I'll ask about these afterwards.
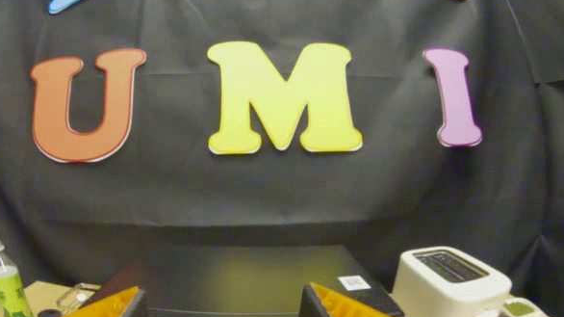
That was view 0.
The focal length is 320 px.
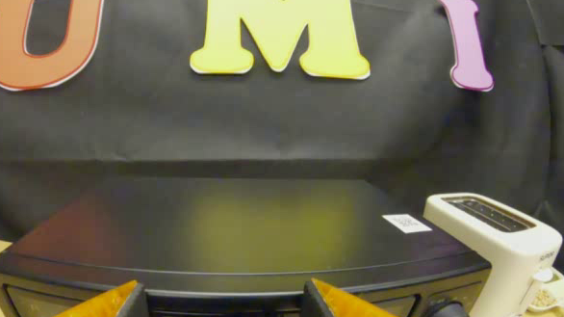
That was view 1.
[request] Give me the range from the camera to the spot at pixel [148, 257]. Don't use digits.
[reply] six inches
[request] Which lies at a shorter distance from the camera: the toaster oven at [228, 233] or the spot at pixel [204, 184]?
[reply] the toaster oven at [228, 233]
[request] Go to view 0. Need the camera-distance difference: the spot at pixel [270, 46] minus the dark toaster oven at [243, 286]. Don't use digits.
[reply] sixteen inches
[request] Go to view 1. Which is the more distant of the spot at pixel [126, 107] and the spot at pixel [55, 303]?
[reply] the spot at pixel [126, 107]
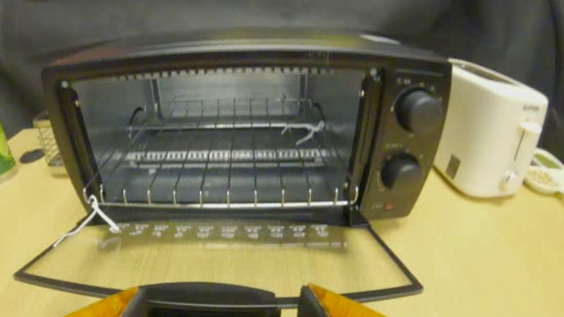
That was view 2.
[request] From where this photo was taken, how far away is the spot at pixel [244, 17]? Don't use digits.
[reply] twenty-one inches
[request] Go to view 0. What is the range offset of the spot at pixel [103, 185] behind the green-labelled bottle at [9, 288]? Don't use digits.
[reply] eleven inches
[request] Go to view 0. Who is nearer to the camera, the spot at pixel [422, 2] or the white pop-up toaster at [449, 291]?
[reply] the white pop-up toaster at [449, 291]
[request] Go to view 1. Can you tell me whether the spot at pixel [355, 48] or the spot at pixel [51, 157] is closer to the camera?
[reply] the spot at pixel [51, 157]
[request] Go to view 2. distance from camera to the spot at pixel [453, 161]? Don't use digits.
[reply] fourteen inches
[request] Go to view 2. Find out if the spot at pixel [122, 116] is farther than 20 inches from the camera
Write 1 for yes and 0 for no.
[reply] 0
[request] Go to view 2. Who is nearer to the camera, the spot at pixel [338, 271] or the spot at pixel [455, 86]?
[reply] the spot at pixel [338, 271]
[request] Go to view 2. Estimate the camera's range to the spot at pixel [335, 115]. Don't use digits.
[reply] thirteen inches
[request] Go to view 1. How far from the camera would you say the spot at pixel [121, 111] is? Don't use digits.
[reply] eighteen inches
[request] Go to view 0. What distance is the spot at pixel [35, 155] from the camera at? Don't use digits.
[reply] twenty-two inches
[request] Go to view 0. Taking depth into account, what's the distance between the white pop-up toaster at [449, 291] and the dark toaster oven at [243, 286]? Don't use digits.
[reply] ten inches
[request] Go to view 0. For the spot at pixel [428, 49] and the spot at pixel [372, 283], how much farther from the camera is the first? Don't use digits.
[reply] seventeen inches
